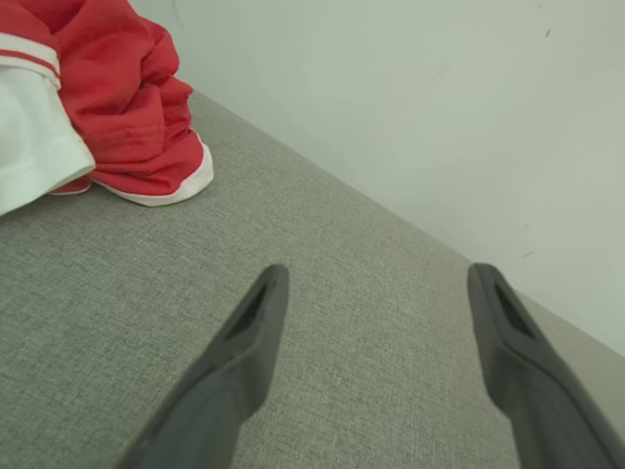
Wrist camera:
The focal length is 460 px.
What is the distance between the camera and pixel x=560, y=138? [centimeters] Looks like 54.0 cm.
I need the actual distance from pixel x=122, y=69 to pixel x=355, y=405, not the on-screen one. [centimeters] Roughly 20.8 cm in a straight line.
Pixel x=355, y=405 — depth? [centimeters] Its depth is about 22.0 cm.
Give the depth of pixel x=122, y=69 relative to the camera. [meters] About 0.246 m.
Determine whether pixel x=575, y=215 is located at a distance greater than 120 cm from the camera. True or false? false
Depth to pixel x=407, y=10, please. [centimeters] The depth is 51.1 cm.
